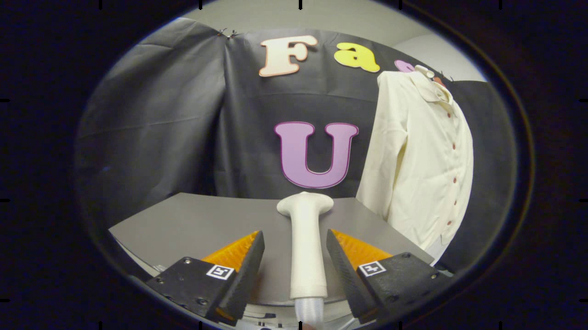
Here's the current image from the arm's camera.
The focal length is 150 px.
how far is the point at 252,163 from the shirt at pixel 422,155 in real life About 57.0 centimetres
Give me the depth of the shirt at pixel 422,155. About 22.0 centimetres
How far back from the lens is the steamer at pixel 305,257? About 12.8 centimetres
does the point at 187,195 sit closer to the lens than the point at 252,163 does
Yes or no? Yes
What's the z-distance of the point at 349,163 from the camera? About 54.6 centimetres
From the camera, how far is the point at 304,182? About 61.2 centimetres
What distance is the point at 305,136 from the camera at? About 55.9 centimetres
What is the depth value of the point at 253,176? About 61.0 centimetres
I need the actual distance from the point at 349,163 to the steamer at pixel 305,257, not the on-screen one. About 47.7 centimetres
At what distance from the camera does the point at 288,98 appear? About 52.1 centimetres
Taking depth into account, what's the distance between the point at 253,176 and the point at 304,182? About 21.2 centimetres
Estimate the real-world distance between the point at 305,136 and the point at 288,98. About 19.0 centimetres
